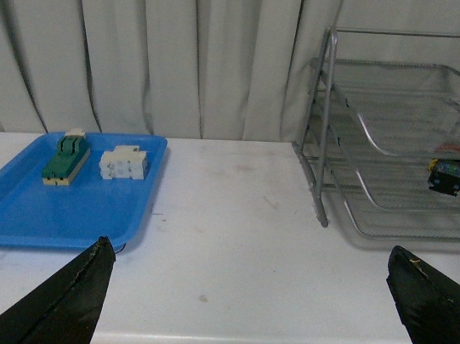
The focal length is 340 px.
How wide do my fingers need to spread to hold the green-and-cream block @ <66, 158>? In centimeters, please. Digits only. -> 5.1
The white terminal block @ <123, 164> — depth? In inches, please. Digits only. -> 23.4
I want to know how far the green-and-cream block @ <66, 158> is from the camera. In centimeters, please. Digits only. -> 60.4
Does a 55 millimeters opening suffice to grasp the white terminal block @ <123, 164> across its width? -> no
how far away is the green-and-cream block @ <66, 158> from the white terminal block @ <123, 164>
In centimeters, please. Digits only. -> 10.6
